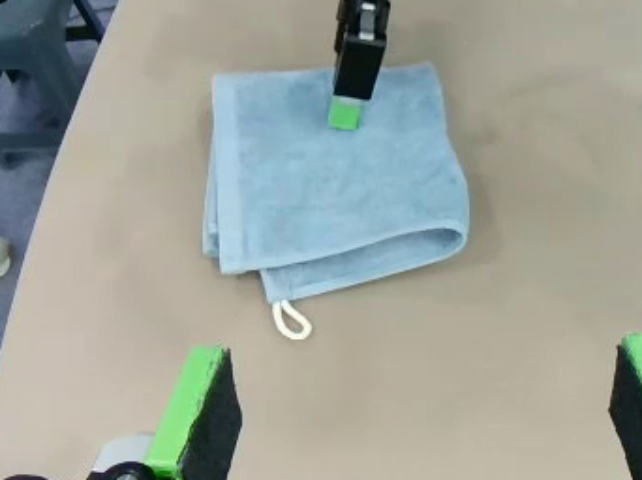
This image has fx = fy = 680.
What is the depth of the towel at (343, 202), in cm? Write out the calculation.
Physical size ~ 19.8 cm
Opposite edges: (205, 209), (466, 196)
Size in pixels = sqrt((466 - 205)**2 + (209 - 196)**2) = 261 px
Distance = focal length * physical size / size in pixels = 680 * 19.8 / 261 = 51.6 cm
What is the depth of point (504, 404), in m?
0.447
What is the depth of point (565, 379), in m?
0.458
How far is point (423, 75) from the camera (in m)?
0.571
